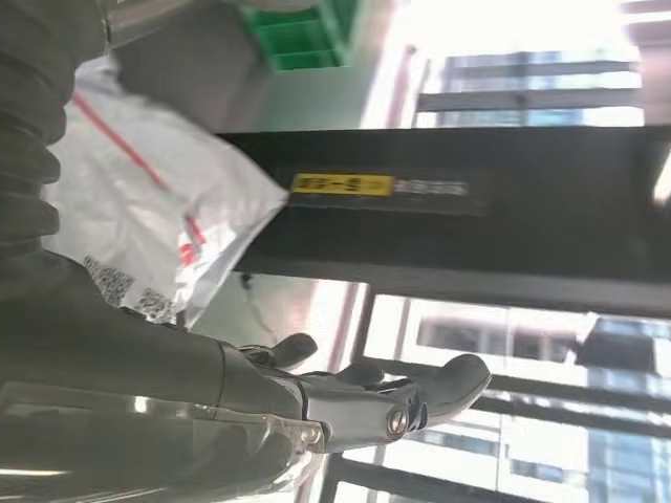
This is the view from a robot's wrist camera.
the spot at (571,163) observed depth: 13.6 in.
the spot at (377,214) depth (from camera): 14.9 in.
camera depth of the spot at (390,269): 13.9 in.
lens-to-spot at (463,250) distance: 13.3 in.
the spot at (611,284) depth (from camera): 11.7 in.
